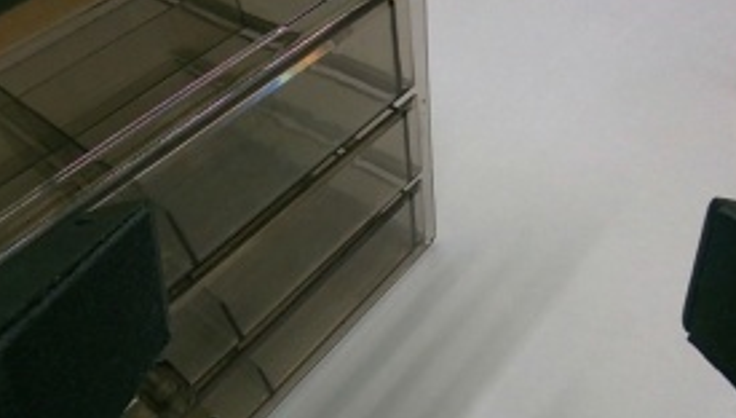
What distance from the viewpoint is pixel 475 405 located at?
0.176m

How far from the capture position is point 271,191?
0.464 feet

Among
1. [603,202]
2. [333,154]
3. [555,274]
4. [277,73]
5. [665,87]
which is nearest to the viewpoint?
[277,73]

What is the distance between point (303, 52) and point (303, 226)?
47 mm

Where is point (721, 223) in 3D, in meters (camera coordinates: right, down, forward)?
(0.052, 0.002, 0.084)

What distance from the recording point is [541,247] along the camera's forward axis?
214mm

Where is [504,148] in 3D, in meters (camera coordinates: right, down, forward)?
(0.059, -0.026, 0.252)

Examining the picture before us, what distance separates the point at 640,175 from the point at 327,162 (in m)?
0.145

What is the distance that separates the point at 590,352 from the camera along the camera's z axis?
0.602 feet

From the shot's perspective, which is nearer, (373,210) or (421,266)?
(373,210)

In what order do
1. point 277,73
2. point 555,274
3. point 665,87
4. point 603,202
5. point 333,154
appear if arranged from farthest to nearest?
point 665,87
point 603,202
point 555,274
point 333,154
point 277,73

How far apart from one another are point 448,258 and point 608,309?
0.059m

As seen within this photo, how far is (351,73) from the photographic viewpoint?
147 mm

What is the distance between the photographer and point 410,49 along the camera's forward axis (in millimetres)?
158

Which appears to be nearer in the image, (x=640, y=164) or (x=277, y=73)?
(x=277, y=73)

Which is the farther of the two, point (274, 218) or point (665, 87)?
point (665, 87)

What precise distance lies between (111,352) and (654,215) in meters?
0.202

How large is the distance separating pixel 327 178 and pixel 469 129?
0.126 metres

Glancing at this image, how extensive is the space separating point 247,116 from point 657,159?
0.599ft

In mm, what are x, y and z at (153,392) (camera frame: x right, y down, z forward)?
(-44, 38, 117)

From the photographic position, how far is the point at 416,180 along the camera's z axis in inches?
7.47

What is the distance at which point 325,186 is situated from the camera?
155 mm

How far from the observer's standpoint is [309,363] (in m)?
0.188
